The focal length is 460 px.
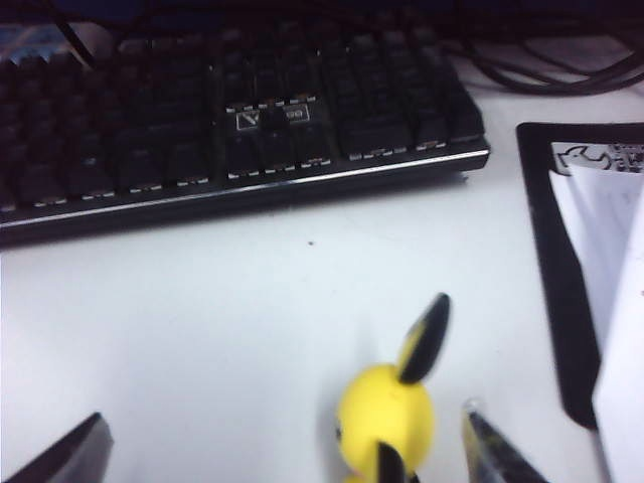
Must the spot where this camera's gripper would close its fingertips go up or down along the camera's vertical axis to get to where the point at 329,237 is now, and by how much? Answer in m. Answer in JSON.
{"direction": "up", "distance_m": 0.038}

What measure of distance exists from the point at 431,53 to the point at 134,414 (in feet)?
0.81

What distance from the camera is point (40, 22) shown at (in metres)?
0.36

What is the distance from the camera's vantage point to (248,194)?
9.35 inches

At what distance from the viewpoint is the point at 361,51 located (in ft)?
0.93

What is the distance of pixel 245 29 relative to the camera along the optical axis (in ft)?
1.01

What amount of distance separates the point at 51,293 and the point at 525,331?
223mm

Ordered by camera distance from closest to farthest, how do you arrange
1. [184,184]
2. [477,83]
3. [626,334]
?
[626,334]
[184,184]
[477,83]

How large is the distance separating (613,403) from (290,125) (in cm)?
19.6

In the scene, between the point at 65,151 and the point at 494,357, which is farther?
the point at 65,151

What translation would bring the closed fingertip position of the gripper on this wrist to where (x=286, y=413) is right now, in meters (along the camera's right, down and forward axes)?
(-0.007, 0.030, 0.082)

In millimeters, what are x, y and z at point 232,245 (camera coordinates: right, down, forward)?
(-50, 3, 243)

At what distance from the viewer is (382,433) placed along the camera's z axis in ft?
0.41

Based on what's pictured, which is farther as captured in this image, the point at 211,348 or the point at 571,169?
the point at 571,169

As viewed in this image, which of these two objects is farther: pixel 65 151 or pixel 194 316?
pixel 65 151

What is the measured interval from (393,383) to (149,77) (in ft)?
0.79

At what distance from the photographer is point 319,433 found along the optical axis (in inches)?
6.78

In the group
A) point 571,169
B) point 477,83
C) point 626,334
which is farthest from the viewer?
point 477,83

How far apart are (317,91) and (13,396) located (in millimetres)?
211

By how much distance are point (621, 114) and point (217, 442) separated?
326 millimetres

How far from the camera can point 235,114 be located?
0.26m

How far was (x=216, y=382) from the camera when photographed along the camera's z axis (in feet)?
0.62

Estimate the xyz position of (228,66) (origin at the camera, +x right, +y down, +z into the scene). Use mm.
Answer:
(-61, -107, 284)

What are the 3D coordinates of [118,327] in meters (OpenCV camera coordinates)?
(-0.095, 0.040, 0.209)

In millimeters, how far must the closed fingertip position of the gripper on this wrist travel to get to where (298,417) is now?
87

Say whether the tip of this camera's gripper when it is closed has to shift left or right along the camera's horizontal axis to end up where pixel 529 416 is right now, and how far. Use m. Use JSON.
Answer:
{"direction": "right", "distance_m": 0.085}

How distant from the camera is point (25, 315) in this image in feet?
0.71
